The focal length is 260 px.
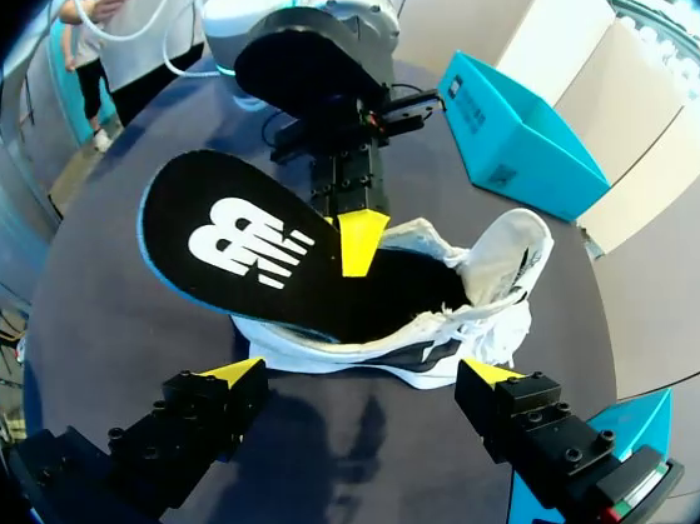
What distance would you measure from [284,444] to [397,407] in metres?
0.107

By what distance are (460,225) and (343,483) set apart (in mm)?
335

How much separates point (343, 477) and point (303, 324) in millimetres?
165

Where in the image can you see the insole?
[246, 246]

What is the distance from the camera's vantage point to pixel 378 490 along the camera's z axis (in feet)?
0.559

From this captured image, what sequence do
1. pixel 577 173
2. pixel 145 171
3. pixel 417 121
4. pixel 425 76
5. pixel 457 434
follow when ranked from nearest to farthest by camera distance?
pixel 417 121 < pixel 457 434 < pixel 145 171 < pixel 577 173 < pixel 425 76

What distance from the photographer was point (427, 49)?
1.240 metres

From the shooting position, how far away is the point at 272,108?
0.386 metres

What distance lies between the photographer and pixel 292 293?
0.392ft

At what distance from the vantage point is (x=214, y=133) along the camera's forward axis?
0.332 metres

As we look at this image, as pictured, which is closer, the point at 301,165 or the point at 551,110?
the point at 301,165

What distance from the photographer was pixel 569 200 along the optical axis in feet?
1.241

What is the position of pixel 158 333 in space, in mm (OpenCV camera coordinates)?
(-184, 67, 197)

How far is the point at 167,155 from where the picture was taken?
0.972ft

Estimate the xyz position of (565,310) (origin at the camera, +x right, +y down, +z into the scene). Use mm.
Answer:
(344, 77, 315)

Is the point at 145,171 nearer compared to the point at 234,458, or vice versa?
the point at 234,458

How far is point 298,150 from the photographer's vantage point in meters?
0.178

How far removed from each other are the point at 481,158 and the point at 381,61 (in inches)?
11.58
